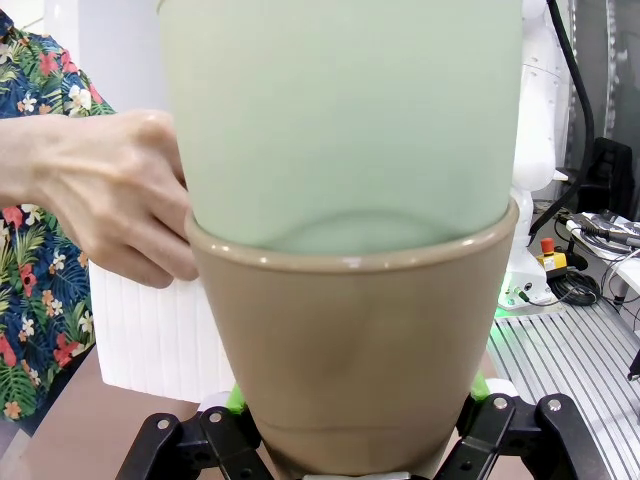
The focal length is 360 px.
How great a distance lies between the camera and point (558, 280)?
835 millimetres

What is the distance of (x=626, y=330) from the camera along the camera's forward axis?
0.641 metres

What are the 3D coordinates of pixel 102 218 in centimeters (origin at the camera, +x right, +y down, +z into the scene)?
(-11.4, -1.4, 16.5)

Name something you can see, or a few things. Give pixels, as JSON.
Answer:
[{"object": "tan cup", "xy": [350, 350]}, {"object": "basket", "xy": [150, 339]}, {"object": "mint cup", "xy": [339, 111]}]

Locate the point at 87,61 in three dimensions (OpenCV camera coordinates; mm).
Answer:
(-1192, -942, 1409)

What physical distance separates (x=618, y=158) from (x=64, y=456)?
3.079m

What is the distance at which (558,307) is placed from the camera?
75.7 cm

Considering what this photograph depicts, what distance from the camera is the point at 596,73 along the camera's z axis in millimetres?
2475

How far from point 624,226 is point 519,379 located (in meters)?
0.745

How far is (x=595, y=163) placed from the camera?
221.8 cm

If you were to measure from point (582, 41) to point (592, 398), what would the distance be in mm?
3783

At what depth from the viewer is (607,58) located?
225.6cm

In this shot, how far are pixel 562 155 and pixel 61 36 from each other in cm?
441.7

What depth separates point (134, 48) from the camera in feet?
5.941

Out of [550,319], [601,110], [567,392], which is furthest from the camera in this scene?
[601,110]

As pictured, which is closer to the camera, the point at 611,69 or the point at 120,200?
the point at 120,200

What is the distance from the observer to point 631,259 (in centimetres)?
75.0

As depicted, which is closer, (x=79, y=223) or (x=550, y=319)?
(x=79, y=223)
